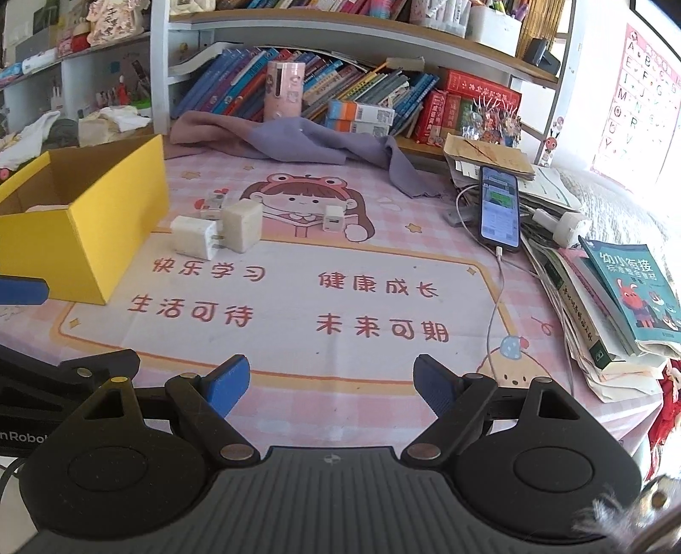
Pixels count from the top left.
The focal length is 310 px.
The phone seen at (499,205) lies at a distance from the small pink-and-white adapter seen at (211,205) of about 45.1 centimeters.
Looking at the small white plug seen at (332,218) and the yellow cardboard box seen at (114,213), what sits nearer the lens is the yellow cardboard box.
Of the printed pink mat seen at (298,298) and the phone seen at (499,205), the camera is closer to the printed pink mat.
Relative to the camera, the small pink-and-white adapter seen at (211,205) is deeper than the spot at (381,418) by 18.4 centimeters.
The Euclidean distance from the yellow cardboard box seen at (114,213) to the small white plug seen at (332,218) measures 27.3 centimeters.
